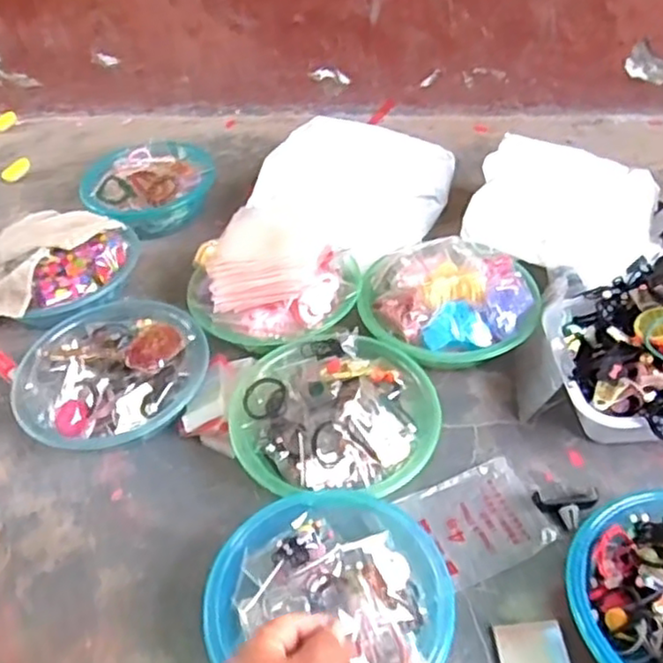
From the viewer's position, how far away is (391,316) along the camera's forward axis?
89.6 cm

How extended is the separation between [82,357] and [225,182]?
53.6 centimetres

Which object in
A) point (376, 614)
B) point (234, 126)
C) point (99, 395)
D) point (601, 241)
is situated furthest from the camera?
point (234, 126)

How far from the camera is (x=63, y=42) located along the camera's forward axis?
4.707 feet

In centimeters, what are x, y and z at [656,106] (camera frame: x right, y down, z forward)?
(66.4, -46.0, 140.2)

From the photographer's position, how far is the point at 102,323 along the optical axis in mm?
934

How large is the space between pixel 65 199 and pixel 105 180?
0.598 ft

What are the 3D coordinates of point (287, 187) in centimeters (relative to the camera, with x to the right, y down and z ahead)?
(-7.4, -24.3, 115.7)

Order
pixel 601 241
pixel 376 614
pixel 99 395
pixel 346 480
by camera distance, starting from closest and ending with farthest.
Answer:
pixel 376 614
pixel 346 480
pixel 99 395
pixel 601 241

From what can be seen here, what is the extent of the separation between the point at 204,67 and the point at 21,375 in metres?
0.86

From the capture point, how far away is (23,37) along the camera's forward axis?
56.40 inches

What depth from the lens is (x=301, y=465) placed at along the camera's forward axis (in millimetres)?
758

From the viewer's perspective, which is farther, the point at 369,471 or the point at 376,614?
the point at 369,471

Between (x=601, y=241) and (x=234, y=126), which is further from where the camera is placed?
(x=234, y=126)

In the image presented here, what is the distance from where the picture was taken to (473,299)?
878mm

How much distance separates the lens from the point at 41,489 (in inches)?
32.14

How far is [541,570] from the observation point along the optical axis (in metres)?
0.72

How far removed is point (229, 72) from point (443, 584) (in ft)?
3.85

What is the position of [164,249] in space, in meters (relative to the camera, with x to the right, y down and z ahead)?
(-0.283, -0.138, 1.160)

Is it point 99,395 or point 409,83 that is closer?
point 99,395

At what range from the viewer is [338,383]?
798 mm

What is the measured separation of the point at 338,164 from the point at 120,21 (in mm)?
597

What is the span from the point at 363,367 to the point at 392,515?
19.4 cm
